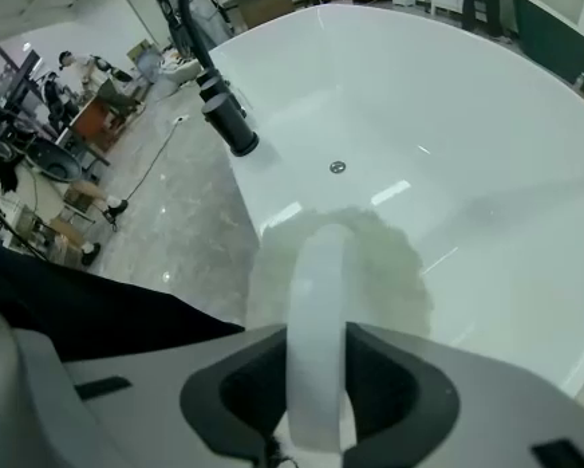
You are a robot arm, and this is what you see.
the spot at pixel [224, 160] depth from viewpoint: 126.4 cm
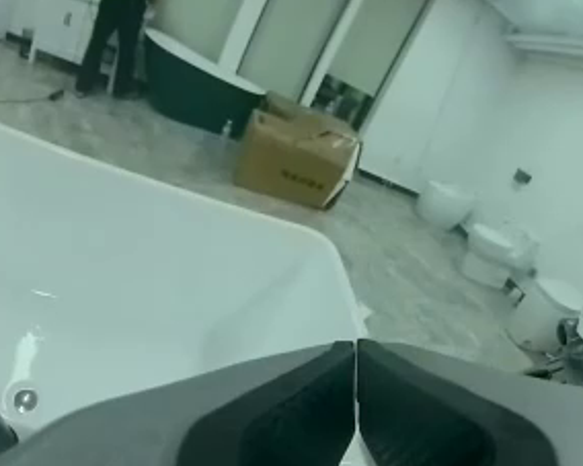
the spot at pixel [547, 263] depth from viewpoint: 237.2 cm
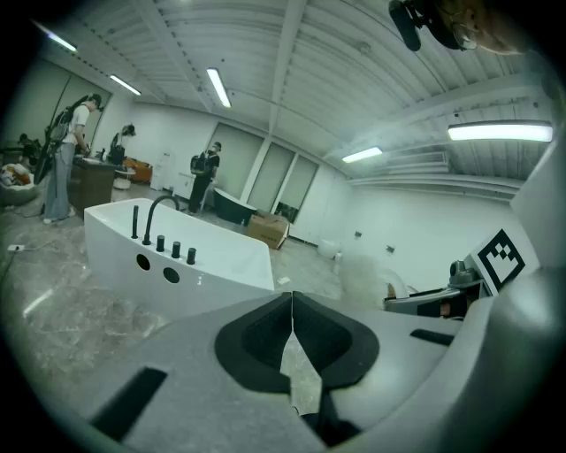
the spot at pixel [345, 156] depth from viewpoint: 295.7 cm
